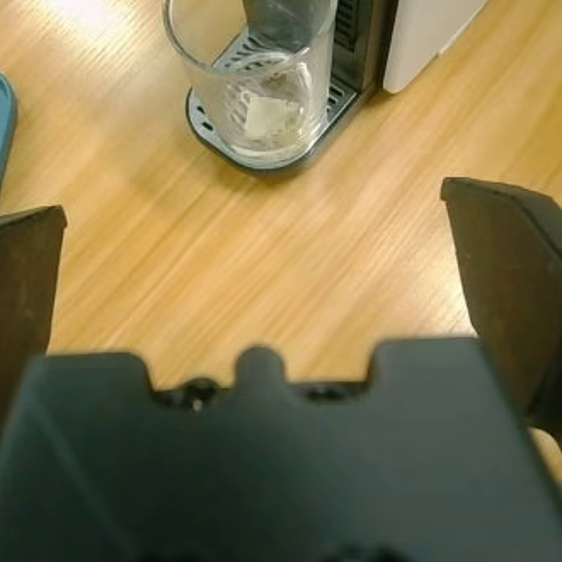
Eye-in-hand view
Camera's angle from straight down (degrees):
14 degrees
